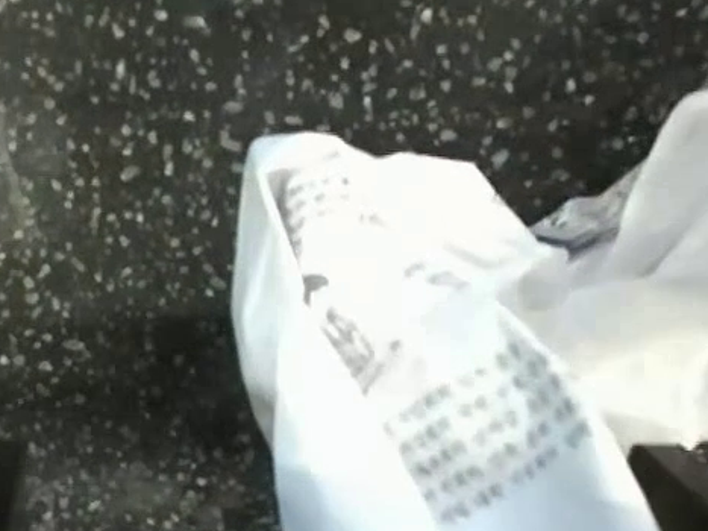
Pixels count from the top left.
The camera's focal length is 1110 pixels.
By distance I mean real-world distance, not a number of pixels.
The Euclidean distance from pixel (532,202) to pixel (59,313) measures 8.9 centimeters.
The Euclidean distance from pixel (526,9) to pixel (137,210) measures 7.4 centimeters.
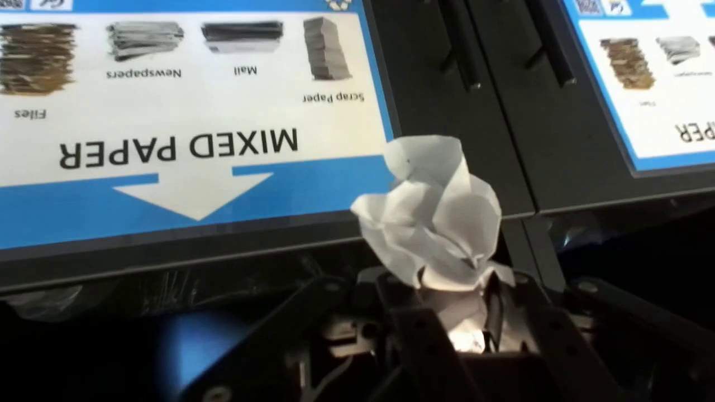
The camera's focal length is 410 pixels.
The Euclidean distance from pixel (254,237) to pixel (529,316) measures 19.7 centimeters.
The Euclidean distance from pixel (578,362) to pixel (554,44) measures 32.1 centimeters.
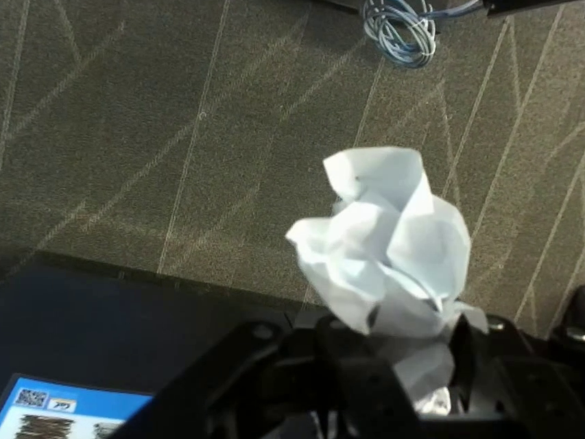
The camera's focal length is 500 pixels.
The Euclidean distance from pixel (324,99) to pixel (252,301) measures 43.0 centimeters.
The Euclidean distance from pixel (172,284) to pixel (137,310) measures 20.0 centimeters.
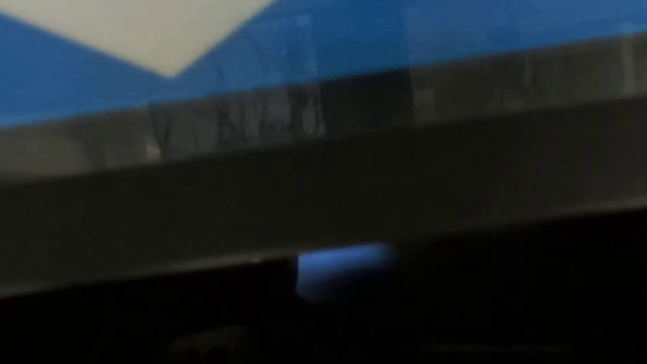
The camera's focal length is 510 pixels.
The Euclidean distance from pixel (112,242) to pixel (59,118) measures 2.0 centimeters.
The Euclidean distance from pixel (48,109) to pixel (331,189) measures 4.4 centimeters.
